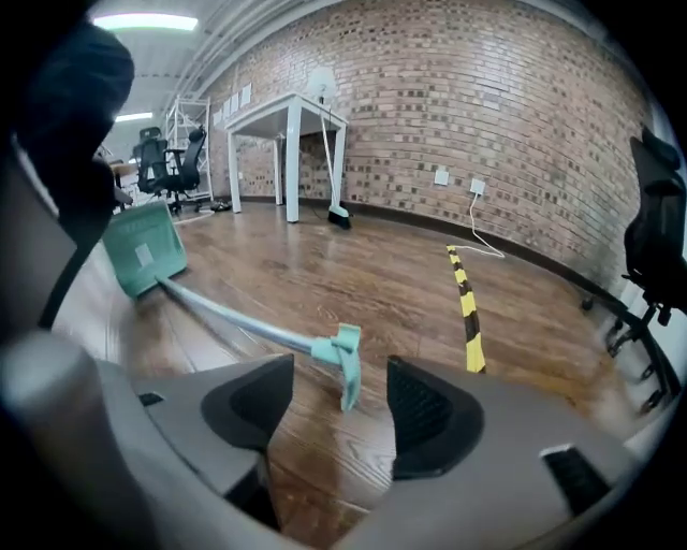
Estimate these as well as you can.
[request] Is the surface at (x=345, y=155) farther from the camera than the surface at (x=274, y=155), or is it the other way around?
[reply] The surface at (x=274, y=155).
[request] Which of the surface at (x=359, y=144) and the surface at (x=228, y=189) is at the greater distance from the camera?
[reply] The surface at (x=228, y=189).
[request] Between the surface at (x=461, y=337) and the surface at (x=214, y=157), which is further from where the shot was taken?
[reply] The surface at (x=214, y=157).
